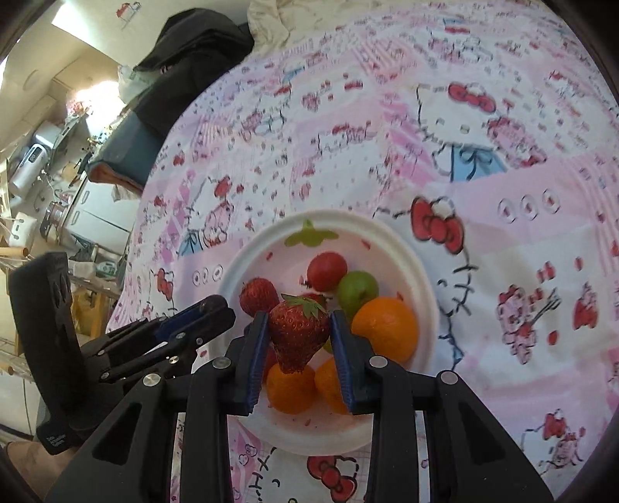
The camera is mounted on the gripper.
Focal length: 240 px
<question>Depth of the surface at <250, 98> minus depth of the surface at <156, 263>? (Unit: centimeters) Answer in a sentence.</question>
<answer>It's 8.0 centimeters farther away.</answer>
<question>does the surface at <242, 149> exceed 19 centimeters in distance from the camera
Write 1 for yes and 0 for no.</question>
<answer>1</answer>
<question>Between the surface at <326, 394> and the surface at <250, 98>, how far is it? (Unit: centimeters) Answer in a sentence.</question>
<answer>I get 48.6 centimeters.</answer>
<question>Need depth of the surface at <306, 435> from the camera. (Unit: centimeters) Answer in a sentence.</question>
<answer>Its depth is about 14.3 centimeters.</answer>
